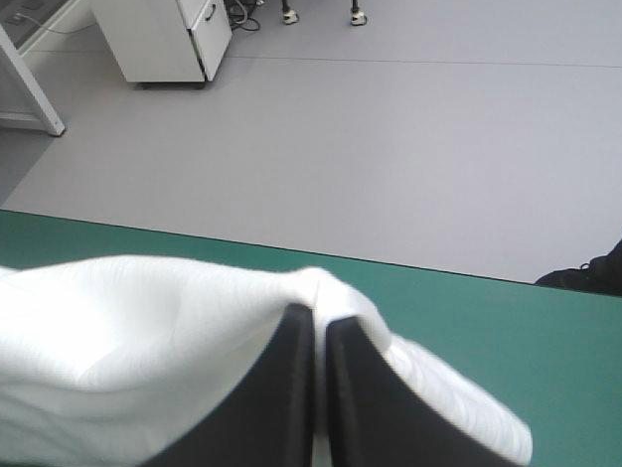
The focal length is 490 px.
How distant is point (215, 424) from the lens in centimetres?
7.2

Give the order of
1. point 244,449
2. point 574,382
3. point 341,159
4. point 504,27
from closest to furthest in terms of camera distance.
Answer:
point 244,449, point 574,382, point 341,159, point 504,27

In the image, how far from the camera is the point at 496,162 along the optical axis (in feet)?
5.198

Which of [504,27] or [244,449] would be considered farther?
[504,27]

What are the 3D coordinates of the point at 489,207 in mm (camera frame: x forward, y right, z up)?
(1474, 533, 79)

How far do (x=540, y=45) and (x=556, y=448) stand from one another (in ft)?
6.347

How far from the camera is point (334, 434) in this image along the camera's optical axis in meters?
0.093

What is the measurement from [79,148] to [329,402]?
6.642 feet

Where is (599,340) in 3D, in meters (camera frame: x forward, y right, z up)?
(0.483, 0.277, -0.102)

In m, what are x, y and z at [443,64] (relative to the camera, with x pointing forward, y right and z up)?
(1.961, 0.535, 0.684)

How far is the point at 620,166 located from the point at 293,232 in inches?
40.40

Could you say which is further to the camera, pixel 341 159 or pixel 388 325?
pixel 341 159

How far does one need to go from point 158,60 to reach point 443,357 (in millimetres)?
1876

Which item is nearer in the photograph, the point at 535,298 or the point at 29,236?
the point at 535,298

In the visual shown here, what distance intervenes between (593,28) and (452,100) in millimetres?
745

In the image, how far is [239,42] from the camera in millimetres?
2252

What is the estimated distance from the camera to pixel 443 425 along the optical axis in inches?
2.80

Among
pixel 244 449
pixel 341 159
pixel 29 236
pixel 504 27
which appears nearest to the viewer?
pixel 244 449

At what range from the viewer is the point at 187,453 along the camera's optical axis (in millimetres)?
64

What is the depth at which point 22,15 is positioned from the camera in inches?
93.52

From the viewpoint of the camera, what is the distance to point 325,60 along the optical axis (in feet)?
6.817

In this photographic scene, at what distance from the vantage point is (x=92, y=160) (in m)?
1.832

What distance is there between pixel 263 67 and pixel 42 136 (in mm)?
941
